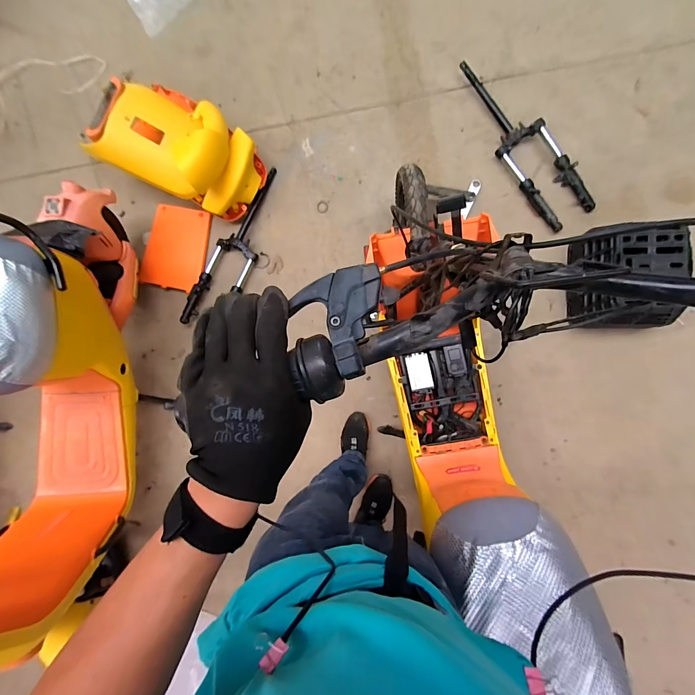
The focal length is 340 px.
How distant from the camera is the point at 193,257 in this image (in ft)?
4.446

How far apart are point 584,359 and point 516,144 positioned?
811 millimetres

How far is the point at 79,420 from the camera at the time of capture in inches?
43.39

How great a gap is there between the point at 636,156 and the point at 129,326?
6.448 ft

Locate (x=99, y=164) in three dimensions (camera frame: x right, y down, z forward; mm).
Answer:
(-1009, -744, 1378)

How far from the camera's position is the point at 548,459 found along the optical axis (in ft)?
3.850

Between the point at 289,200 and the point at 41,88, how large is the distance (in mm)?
1209

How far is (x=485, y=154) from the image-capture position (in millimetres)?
1252

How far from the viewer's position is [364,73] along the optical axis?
134.0 cm

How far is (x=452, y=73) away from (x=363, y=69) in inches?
13.67

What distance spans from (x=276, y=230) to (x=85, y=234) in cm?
60.2

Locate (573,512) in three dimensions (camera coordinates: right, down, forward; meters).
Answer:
(0.779, 0.571, 1.166)

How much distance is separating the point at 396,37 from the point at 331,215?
753mm

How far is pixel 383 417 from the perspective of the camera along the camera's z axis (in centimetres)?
124.5

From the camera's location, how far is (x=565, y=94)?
1.223 meters

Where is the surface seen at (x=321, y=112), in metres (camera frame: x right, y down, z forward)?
(-0.102, -0.927, 1.333)

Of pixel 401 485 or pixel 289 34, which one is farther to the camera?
pixel 289 34

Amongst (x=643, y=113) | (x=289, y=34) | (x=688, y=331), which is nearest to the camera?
(x=688, y=331)

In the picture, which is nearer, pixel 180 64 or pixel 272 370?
pixel 272 370

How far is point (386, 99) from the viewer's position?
1.319m

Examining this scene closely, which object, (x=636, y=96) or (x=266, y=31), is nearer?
(x=636, y=96)

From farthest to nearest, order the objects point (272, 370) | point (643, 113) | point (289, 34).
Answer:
point (289, 34), point (643, 113), point (272, 370)

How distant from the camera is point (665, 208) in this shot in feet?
3.755
